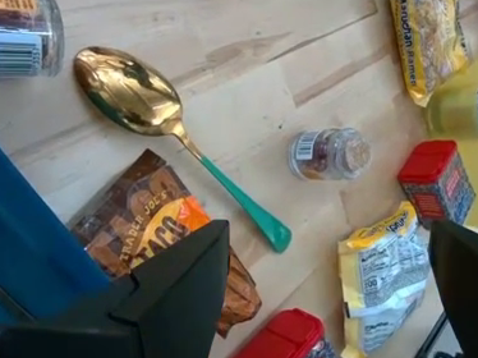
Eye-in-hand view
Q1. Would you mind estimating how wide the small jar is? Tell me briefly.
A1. Looks like 38 mm.

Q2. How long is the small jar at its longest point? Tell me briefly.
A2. 65 mm end to end.

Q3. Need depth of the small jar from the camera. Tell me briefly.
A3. Estimated at 312 mm.

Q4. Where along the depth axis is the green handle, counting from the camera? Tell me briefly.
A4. 296 mm.

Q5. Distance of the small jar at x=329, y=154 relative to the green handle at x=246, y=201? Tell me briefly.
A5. Approximately 71 mm.

